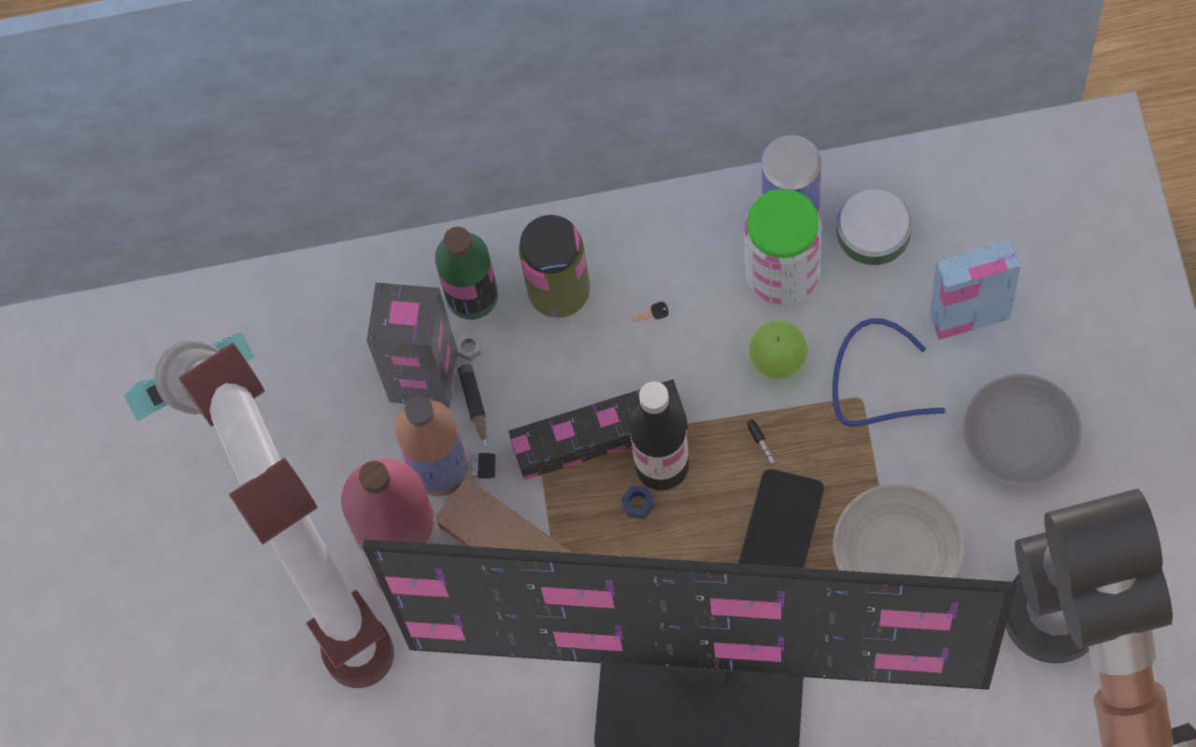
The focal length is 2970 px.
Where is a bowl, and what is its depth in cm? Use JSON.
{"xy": [1021, 429], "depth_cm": 329.6}
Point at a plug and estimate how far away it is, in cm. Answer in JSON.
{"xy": [484, 465], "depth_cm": 331.4}
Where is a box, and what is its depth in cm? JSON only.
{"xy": [412, 343], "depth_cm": 316.6}
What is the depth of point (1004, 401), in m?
3.306
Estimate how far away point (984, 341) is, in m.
3.339
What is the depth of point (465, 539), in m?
3.272
